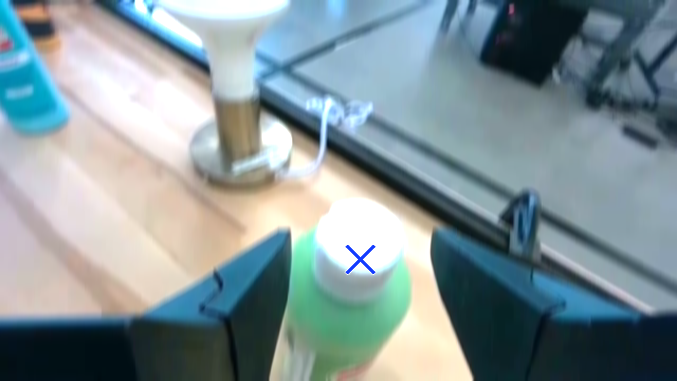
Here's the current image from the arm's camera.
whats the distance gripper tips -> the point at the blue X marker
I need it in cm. 1.0
